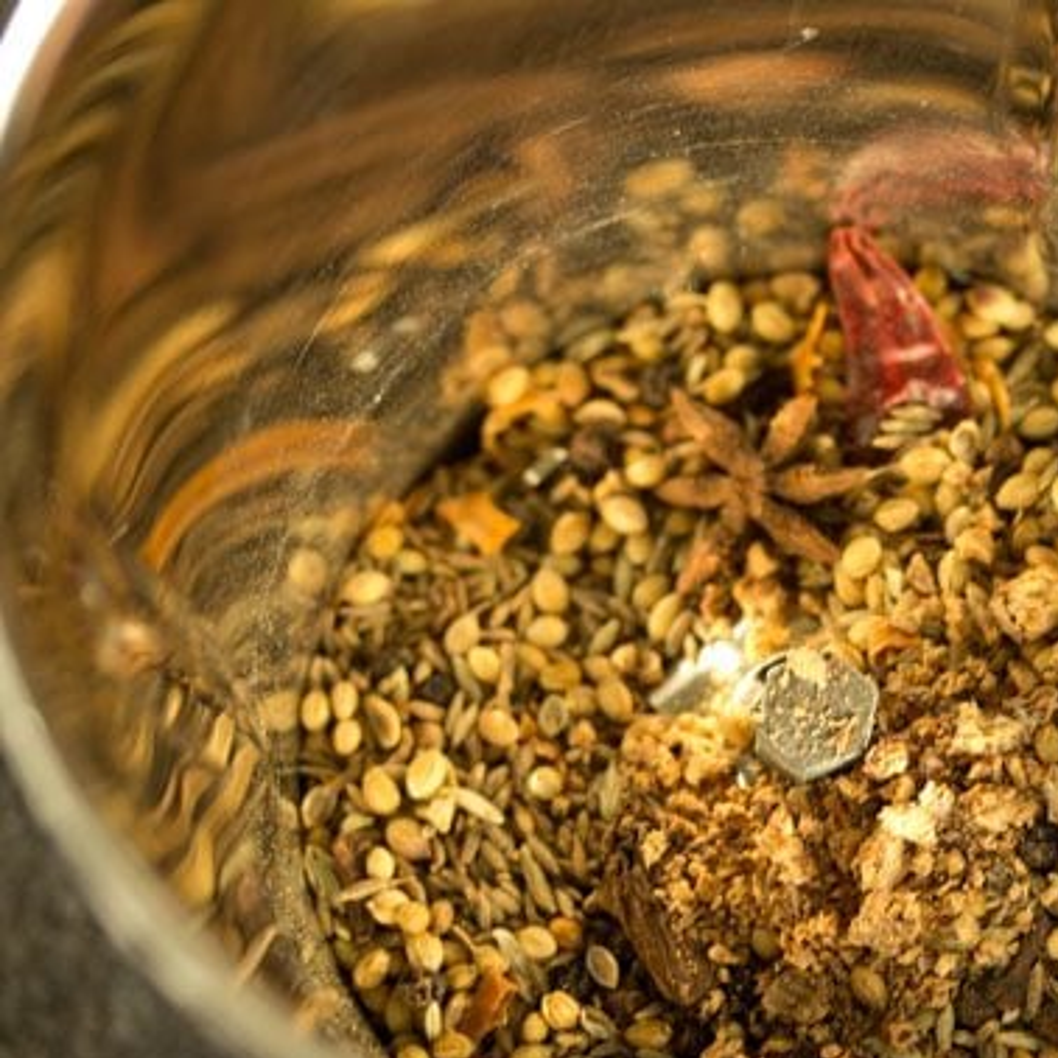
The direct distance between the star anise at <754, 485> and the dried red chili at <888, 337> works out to 2 cm.
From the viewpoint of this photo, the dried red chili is 31 cm away.
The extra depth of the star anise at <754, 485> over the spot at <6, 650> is 6 cm.
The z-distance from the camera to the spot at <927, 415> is 31 cm.
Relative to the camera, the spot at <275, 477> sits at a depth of 30 cm.
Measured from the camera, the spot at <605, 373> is 32 cm away.
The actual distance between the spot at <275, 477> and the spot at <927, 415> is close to 6 cm.
